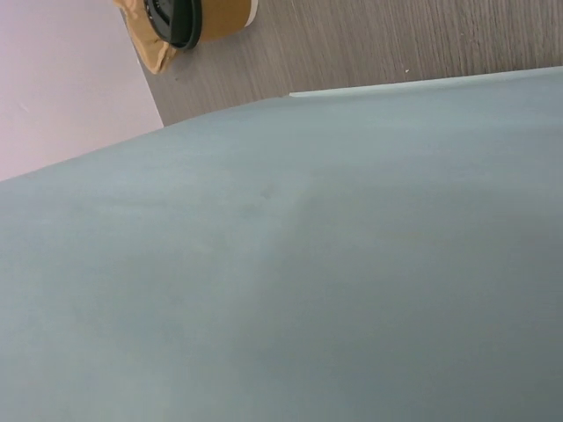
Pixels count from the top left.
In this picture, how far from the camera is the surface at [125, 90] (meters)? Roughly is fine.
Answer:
0.65
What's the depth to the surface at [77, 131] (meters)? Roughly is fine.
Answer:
0.60
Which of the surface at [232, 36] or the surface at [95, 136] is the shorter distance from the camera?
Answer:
surface at [232, 36]
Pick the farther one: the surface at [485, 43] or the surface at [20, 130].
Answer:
surface at [20, 130]
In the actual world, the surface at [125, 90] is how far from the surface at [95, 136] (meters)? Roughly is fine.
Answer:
0.11
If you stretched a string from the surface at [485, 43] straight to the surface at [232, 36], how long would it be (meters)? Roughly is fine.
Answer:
0.30
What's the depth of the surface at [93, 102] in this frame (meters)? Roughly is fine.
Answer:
0.62
